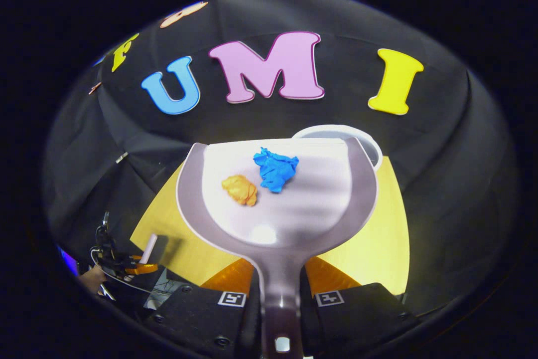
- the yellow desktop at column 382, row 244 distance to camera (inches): 8
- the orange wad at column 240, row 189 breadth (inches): 1
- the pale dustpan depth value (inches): 6
